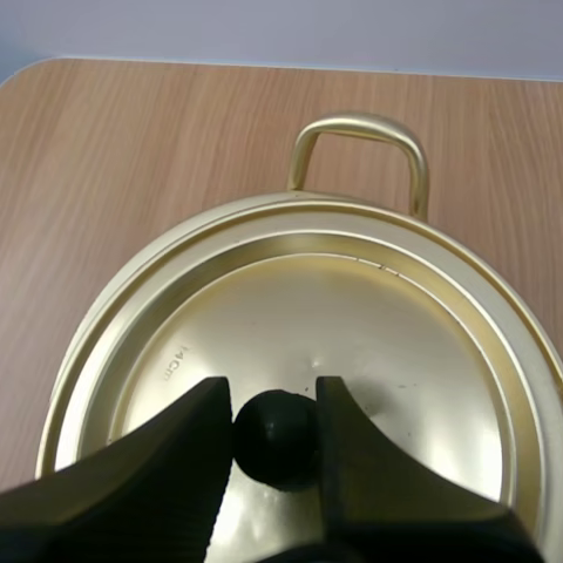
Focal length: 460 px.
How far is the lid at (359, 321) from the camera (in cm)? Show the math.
Actual span: about 15.4 cm
Endpoints: (113, 279), (556, 355)
Apparent span = sqrt((556 - 113)^2 + (355 - 279)^2) = 449 px
Distance from the camera = focal length * actual span / apparent span = 460 * 15.4 / 449 = 15.8 cm
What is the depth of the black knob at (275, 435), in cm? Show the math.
Actual span: about 2.4 cm
Endpoints: (275, 391), (275, 487)
Apparent span = 487 - 391 = 96 px
Distance from the camera = focal length * actual span / apparent span = 460 * 2.4 / 96 = 11.5 cm
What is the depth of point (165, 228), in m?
0.260
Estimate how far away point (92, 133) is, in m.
0.288
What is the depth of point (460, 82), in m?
0.276
